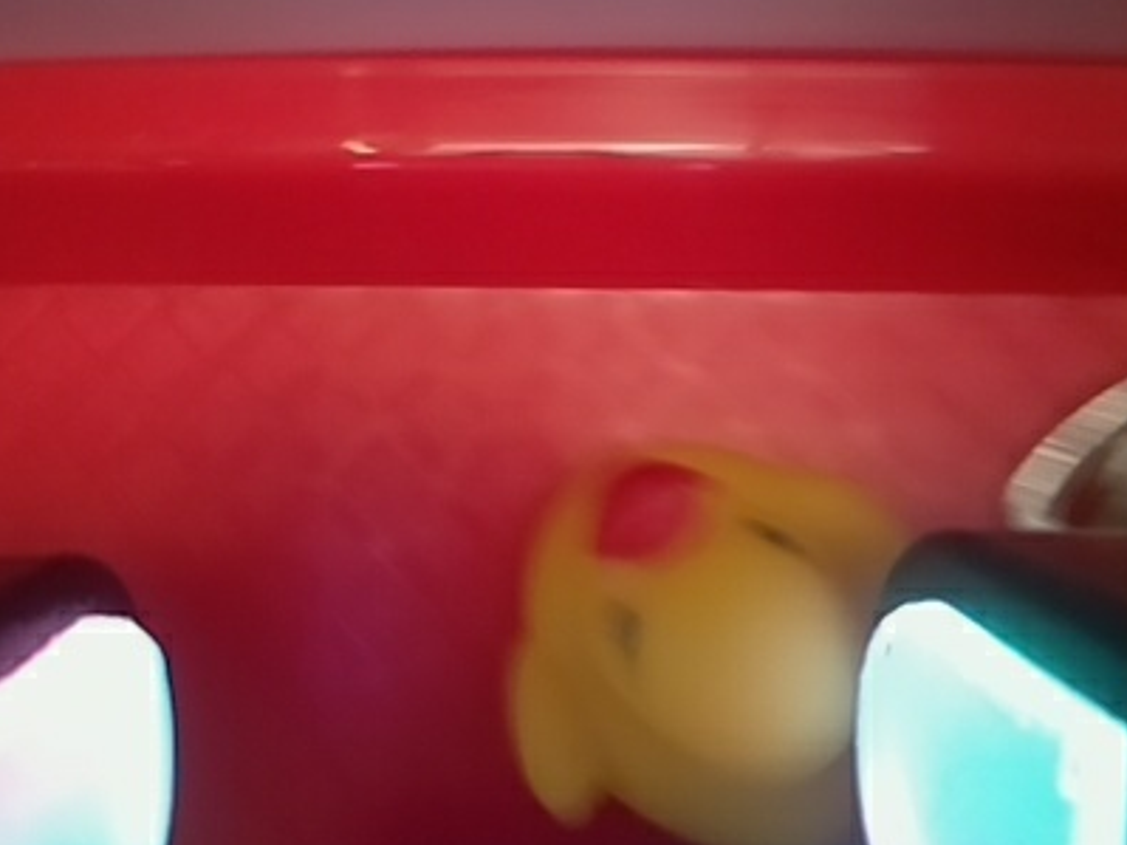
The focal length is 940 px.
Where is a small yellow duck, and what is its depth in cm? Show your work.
Position in the image: (690, 654)
Edge pixels: (660, 825), (734, 456)
Size in pixels = √((734 - 660)² + (825 - 456)²) = 376 px
Real size ≈ 3.5 cm
Distance from the camera = focal length · real size / size in pixels = 940 · 3.5 / 376 = 8.8 cm
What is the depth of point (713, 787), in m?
0.083
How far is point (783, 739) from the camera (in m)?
0.083
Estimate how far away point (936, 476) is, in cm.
9.1
